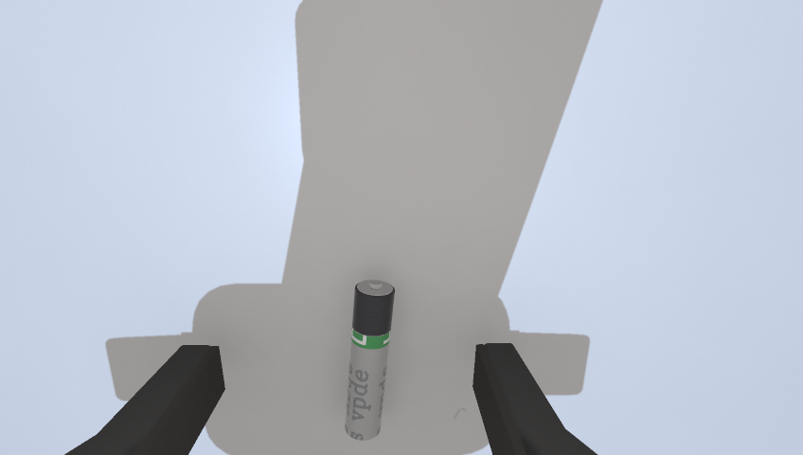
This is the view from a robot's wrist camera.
Q1. Which way to the spot at pixel [754, 75] from the tool tip, left or right?
A1. That's right.

Q2. Quick one: gripper-relative move to the battery at [368, 358], all three components?
A2. It needs 0.005m to the right, 0.003m up and 0.002m back.

Q3. how far is the spot at pixel [600, 241] in front of gripper along the direction its pointing
A3. Something like 0.011m.

Q4. Sideways and up-down adjustment to point the claw at the spot at pixel [600, 241]?
A4. It needs 0.068m to the right and 0.031m up.

Q5. What is the two-direction offset between the gripper axis and the spot at pixel [210, 48]?
A5. Slide 0.030m to the left and 0.079m up.

Q6. Advance the TCP 0.03m along its approach direction: would it remain short of the spot at pixel [210, 48]?
A6. no

